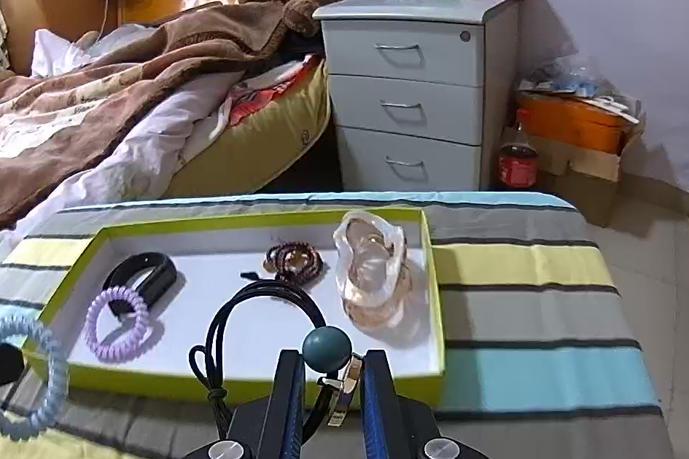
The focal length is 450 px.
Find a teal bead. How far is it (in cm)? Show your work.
Location: (326, 348)
Endpoints: (310, 368), (342, 330)
Apparent span = √((342 - 310)² + (368 - 330)²) = 50 px
Real span ≈ 1.3 cm
Depth = focal length × real span / apparent span = 450 × 1.3 / 50 = 11.7 cm
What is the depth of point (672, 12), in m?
0.818
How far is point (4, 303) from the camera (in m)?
0.351
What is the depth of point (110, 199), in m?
0.658
